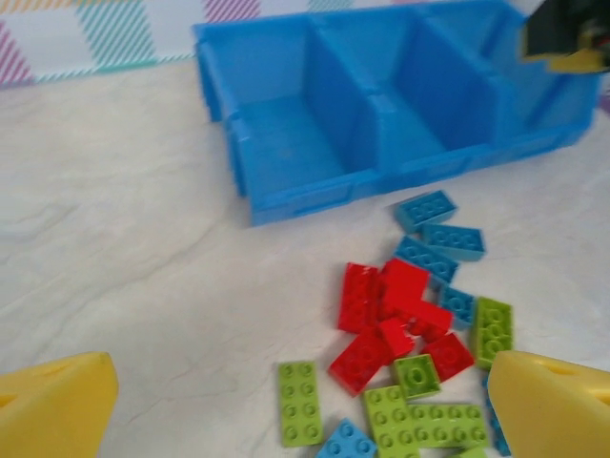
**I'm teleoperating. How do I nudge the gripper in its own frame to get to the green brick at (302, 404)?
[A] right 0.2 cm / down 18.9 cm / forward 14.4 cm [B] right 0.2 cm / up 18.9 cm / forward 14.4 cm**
A

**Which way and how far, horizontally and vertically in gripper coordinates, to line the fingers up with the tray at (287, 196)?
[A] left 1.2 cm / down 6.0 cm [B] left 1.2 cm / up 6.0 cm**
A

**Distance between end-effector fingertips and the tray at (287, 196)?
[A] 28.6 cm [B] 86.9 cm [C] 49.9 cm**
A

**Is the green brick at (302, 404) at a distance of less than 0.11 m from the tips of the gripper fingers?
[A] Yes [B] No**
B

